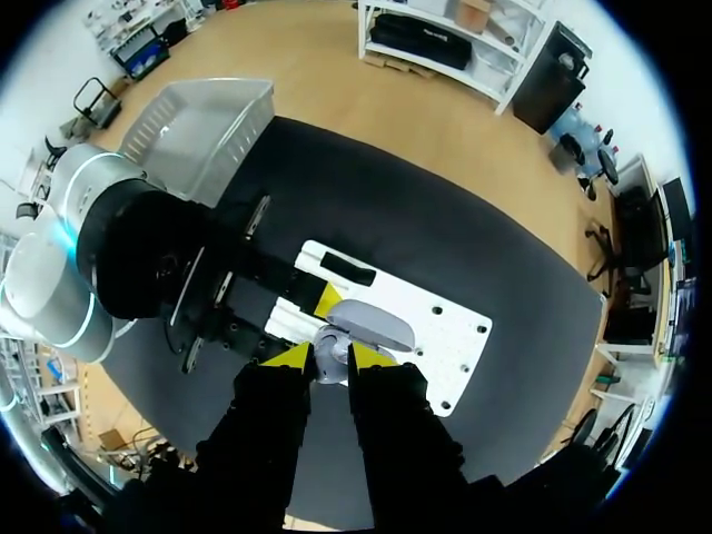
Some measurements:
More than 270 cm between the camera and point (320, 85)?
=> No
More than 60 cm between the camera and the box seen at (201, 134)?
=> No
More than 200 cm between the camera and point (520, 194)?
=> No
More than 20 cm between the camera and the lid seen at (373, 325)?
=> No
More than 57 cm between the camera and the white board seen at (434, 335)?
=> No
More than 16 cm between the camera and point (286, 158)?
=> Yes
